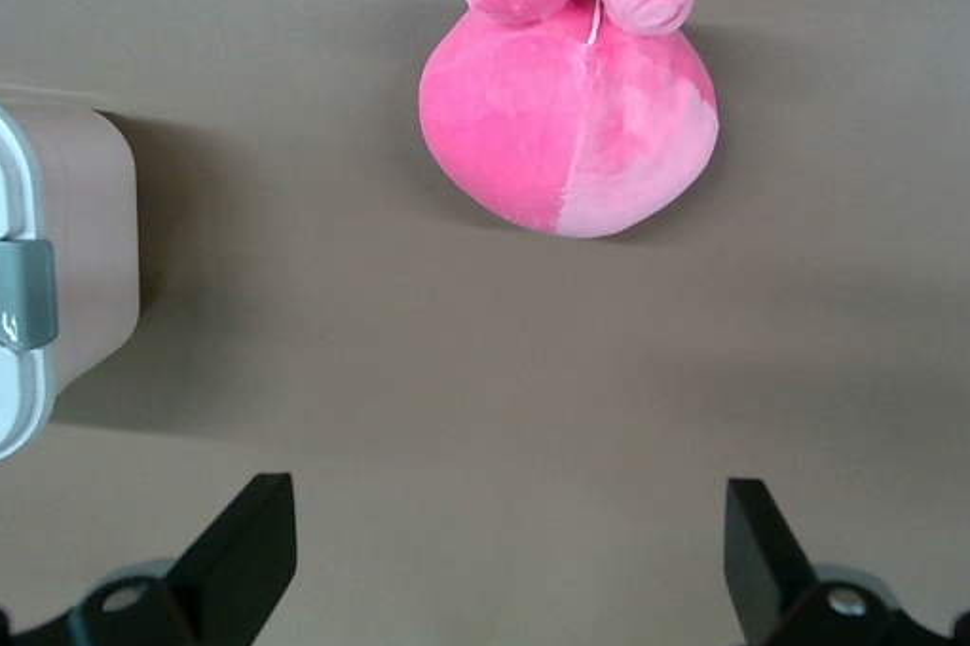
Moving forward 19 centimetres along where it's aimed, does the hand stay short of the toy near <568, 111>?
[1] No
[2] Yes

2

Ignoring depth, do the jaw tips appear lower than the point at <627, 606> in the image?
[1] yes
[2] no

2

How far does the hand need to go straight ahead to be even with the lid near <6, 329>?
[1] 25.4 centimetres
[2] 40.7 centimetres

1

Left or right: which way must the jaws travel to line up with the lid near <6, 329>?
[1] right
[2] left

2

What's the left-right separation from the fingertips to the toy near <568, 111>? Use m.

Right by 0.014 metres

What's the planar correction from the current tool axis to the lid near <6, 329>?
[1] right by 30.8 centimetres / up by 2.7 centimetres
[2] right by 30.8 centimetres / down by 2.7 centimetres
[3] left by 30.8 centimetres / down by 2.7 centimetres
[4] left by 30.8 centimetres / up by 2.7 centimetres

3

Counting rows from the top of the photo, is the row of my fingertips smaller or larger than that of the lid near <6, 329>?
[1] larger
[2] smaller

1

